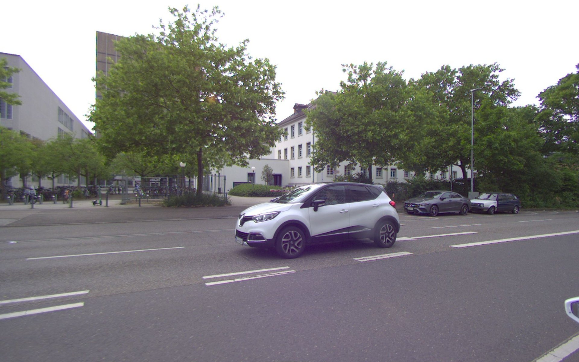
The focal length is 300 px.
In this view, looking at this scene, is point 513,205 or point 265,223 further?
point 513,205

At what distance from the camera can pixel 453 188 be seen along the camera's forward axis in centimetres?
3010

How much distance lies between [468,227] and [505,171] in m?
17.2

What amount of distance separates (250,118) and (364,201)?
10386 millimetres

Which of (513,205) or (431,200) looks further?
(513,205)

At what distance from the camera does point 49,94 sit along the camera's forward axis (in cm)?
5763

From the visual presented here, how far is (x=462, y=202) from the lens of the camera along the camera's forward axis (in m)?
18.4

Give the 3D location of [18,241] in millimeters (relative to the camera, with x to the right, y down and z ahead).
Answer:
(-7092, 1459, 7697)

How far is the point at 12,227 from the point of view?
10003 millimetres

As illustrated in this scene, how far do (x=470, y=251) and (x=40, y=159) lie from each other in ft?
111

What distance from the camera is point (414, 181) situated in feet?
91.2

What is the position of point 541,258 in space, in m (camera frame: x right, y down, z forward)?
(5.09, 1.48, 6.06)

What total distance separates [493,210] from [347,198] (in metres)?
18.7

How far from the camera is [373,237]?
8.42 meters

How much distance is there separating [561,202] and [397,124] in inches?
661

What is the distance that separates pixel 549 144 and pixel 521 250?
37948mm

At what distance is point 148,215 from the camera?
13440mm

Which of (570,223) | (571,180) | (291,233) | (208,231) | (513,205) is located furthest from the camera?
(571,180)

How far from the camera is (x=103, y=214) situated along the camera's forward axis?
13.4 meters

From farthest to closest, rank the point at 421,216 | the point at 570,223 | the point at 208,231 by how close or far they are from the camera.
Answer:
the point at 421,216 → the point at 570,223 → the point at 208,231

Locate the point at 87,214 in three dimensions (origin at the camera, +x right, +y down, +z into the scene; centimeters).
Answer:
(-901, 135, 1310)

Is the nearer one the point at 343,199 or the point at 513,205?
the point at 343,199

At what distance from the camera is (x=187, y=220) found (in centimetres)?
1253
